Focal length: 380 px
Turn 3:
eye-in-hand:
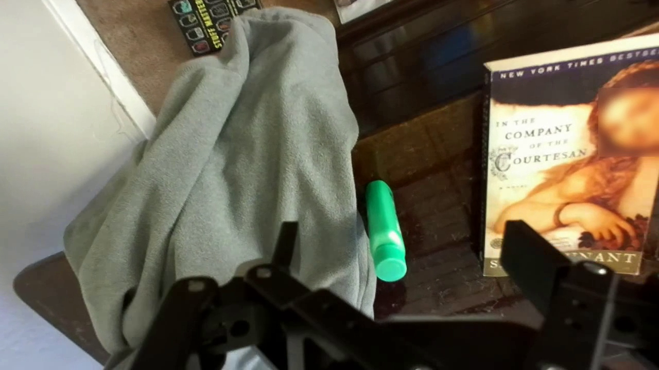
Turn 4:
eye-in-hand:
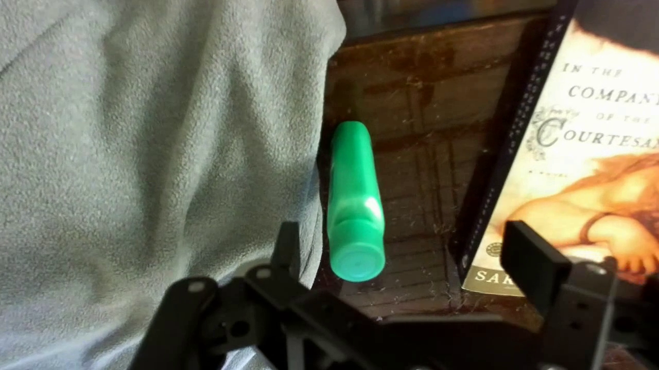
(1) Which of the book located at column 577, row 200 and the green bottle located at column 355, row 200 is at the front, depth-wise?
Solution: green bottle
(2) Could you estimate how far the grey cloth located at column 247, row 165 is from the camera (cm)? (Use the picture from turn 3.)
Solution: 31.9
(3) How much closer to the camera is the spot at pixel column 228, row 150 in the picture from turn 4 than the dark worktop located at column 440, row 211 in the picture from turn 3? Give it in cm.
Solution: 16.9
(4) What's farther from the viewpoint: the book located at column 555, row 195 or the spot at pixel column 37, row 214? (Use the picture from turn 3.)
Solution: spot at pixel column 37, row 214
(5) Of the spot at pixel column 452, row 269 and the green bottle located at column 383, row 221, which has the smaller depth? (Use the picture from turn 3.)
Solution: green bottle located at column 383, row 221
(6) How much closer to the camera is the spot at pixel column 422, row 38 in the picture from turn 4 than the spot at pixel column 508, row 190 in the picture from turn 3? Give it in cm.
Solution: 11.9
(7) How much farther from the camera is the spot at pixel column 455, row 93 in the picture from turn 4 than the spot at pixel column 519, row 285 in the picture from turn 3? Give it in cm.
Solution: 6.5
